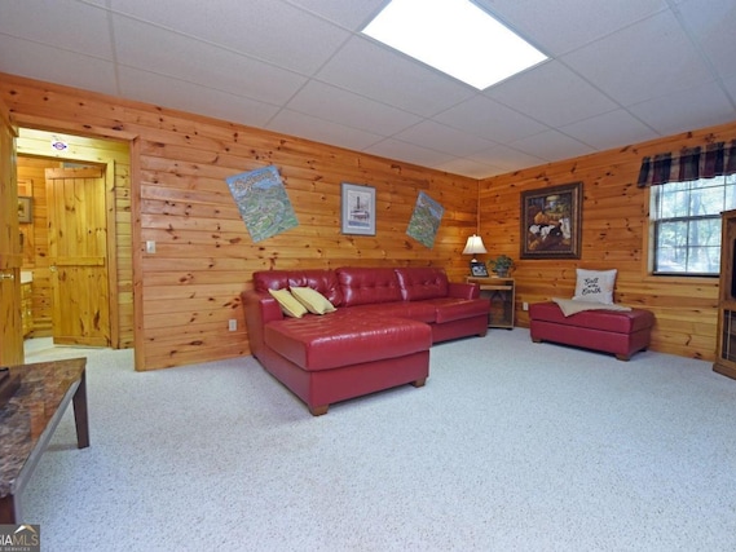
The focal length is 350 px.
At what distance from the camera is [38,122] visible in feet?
8.61

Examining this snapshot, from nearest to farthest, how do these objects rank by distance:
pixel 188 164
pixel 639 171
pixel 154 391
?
pixel 154 391, pixel 188 164, pixel 639 171

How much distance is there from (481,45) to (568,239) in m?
3.10

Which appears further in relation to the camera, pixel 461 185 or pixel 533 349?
pixel 461 185

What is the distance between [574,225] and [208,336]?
439 cm

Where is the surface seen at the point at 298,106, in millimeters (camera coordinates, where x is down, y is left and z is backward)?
(-1442, 593, -3004)

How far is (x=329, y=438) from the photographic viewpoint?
1941mm

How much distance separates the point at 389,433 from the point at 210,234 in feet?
8.03

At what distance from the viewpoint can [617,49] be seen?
213 cm

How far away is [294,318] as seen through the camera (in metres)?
2.95

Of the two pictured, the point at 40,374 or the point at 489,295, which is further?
the point at 489,295

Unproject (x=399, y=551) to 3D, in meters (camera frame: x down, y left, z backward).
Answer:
(0.93, -0.11, -1.19)

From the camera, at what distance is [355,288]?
3894mm

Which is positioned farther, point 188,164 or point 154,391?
point 188,164

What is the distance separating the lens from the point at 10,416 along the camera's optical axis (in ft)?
3.92

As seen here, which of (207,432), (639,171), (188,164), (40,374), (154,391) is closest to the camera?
(40,374)

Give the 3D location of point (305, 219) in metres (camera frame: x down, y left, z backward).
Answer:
(-0.63, 0.69, -3.90)

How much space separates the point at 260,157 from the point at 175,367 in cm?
216

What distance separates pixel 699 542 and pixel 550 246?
3.87 m

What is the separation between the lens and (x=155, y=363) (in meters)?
3.10

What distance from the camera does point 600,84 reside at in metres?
2.55

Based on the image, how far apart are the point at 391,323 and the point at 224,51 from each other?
6.84ft

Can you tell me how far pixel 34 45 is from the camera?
7.13 feet
